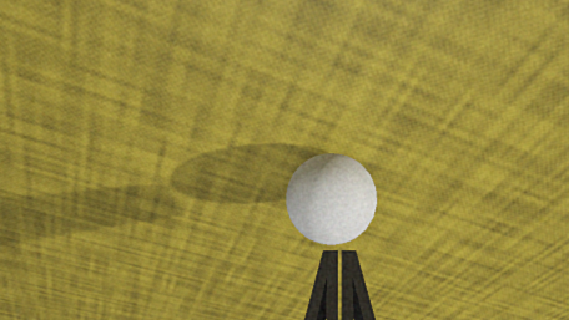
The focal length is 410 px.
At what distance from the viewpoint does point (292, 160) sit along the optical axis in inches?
5.82

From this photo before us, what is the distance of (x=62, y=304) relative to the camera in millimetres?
247

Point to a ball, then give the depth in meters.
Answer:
(331,198), 0.122 meters

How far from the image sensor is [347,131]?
0.14 m

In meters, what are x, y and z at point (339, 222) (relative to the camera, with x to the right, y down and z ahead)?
(0.017, 0.019, 0.123)

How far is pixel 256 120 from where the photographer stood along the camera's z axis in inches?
5.39

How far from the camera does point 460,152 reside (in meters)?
0.14

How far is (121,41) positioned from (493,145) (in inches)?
4.71

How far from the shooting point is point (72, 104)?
14.2 centimetres

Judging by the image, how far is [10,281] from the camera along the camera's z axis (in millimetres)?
233

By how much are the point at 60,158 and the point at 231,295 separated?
0.353 feet

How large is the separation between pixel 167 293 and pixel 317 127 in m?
0.14

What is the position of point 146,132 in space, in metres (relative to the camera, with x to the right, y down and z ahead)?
(-0.046, -0.010, 0.147)

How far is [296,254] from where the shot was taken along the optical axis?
0.19 meters
